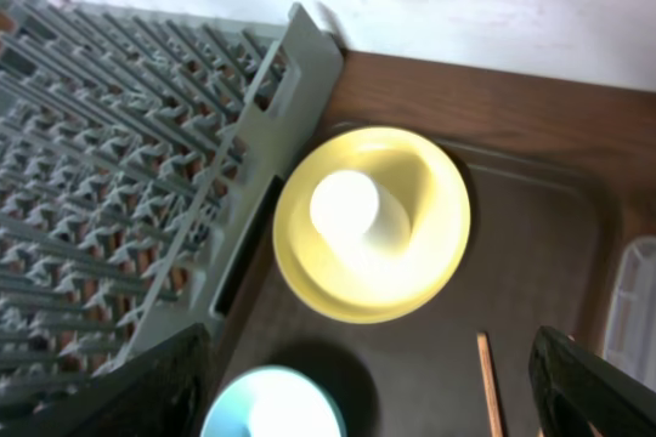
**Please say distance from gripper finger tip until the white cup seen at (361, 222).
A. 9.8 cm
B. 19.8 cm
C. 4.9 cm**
B

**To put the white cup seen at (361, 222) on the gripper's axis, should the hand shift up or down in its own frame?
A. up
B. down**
B

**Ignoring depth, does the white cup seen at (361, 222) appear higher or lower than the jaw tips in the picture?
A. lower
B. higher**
B

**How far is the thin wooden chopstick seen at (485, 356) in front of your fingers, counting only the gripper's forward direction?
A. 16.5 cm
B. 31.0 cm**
A

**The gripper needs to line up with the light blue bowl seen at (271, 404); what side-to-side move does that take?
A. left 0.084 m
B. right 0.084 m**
A

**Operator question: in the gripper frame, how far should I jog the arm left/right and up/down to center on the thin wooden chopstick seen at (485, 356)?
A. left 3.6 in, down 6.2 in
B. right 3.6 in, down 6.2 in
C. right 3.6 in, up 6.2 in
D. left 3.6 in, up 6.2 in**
B

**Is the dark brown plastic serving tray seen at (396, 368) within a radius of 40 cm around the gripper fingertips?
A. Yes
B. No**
A

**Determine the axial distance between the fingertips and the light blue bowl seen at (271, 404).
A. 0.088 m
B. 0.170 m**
B

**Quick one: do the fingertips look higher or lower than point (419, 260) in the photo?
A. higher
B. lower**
B

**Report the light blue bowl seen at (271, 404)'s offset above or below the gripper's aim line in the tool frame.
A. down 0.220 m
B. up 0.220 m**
A

